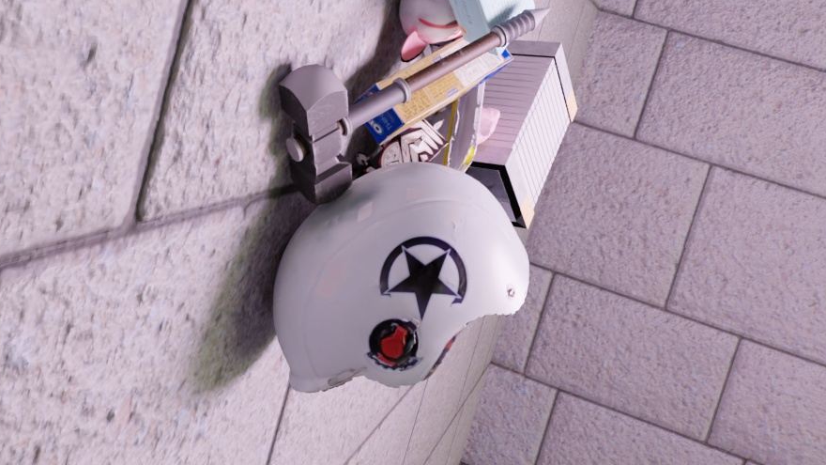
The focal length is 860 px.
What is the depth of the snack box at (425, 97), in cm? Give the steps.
Edges: (366, 127), (503, 48)
Physical span ≈ 17.7 cm
Apparent span = sqrt((503 - 366)^2 + (127 - 48)^2) = 158 px
Distance from the camera = focal length * physical span / apparent span = 860 * 17.7 / 158 = 96.3 cm
